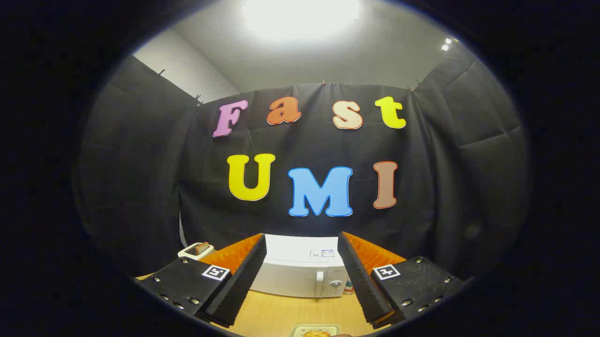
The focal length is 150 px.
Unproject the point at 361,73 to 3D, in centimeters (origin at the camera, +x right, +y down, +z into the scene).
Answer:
(84.3, -171.7, 166.3)

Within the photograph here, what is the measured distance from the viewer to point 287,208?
78.4cm

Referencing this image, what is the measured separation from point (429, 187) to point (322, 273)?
2.544 ft

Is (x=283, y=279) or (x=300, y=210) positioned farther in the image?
(x=300, y=210)

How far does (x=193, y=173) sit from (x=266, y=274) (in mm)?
862

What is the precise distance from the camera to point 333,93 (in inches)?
34.13

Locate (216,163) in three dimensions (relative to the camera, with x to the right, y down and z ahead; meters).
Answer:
(-0.557, -0.085, 0.864)

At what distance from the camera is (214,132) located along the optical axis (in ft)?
2.972

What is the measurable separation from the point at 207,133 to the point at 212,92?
1.307m

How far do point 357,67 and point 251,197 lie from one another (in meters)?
2.302

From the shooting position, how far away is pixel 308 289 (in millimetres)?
410

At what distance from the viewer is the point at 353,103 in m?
0.834

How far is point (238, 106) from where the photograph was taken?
93.0 centimetres

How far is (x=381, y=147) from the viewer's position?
76.5cm

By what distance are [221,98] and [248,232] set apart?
1.177 m

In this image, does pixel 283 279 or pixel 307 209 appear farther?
pixel 307 209

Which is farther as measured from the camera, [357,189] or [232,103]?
[232,103]

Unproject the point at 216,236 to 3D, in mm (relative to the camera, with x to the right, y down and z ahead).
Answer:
(-569, 458, 805)

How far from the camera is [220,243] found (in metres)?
0.801

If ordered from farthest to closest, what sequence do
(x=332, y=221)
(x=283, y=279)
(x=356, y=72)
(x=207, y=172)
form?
(x=356, y=72), (x=207, y=172), (x=332, y=221), (x=283, y=279)

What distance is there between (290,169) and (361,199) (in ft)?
1.344

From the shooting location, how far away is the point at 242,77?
1.855 m

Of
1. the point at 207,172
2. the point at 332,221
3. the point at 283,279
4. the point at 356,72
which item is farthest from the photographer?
the point at 356,72
